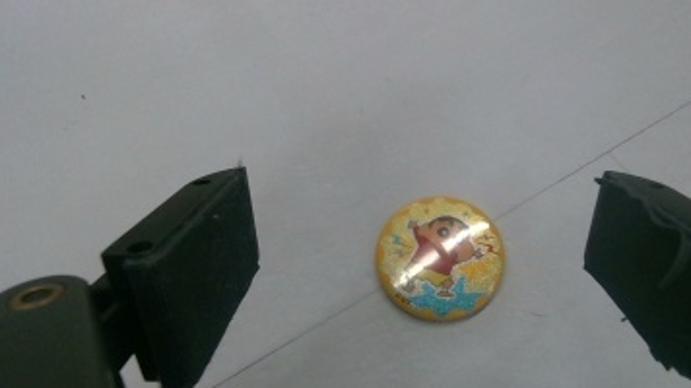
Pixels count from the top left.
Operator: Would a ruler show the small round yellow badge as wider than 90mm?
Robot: Nope.
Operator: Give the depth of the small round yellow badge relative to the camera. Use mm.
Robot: 141
